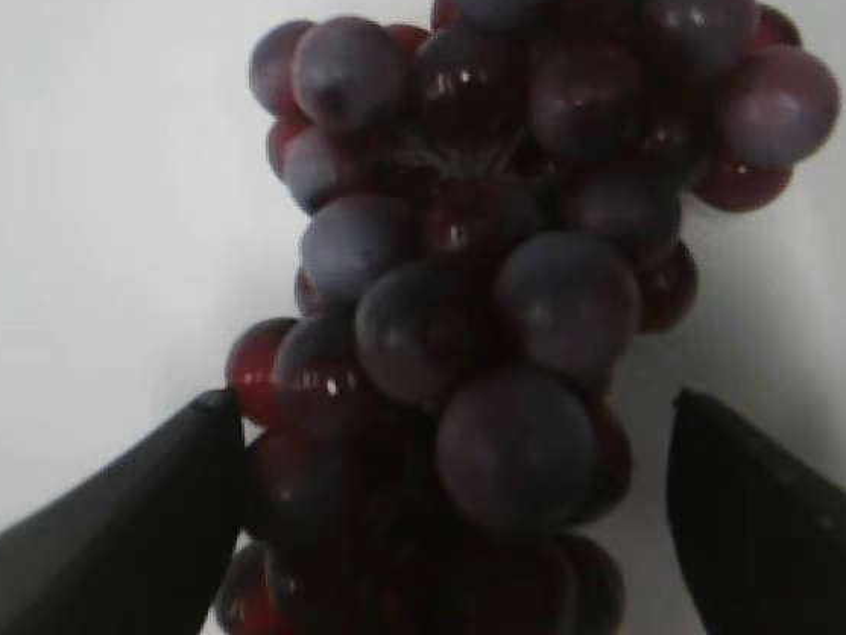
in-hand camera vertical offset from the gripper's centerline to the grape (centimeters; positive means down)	-5.1
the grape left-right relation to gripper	right
